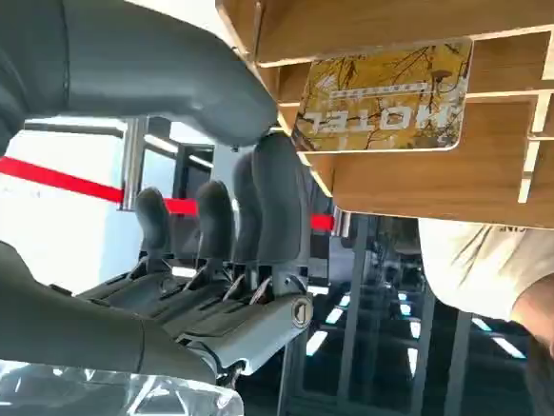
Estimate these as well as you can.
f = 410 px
the red barrier tape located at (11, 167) is the destination; in depth from the camera, the yellow patterned card goes farther
With the yellow patterned card as the reference, the red barrier tape lies to the left in the picture.
